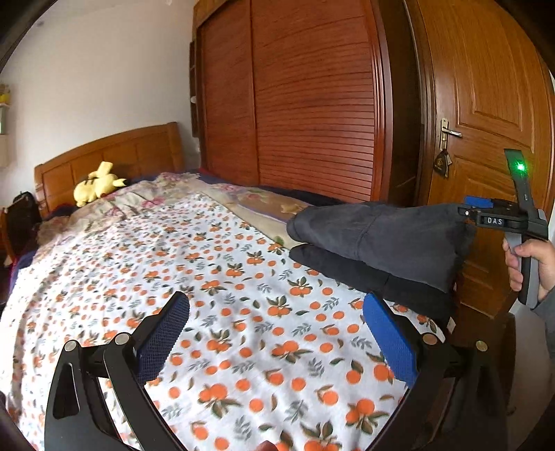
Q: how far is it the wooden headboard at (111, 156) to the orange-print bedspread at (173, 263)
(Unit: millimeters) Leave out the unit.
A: 1516
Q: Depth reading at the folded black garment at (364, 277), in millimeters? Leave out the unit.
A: 362
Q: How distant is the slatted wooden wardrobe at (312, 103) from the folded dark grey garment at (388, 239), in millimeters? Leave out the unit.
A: 657
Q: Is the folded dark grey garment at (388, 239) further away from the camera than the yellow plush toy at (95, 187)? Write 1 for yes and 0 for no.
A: 0
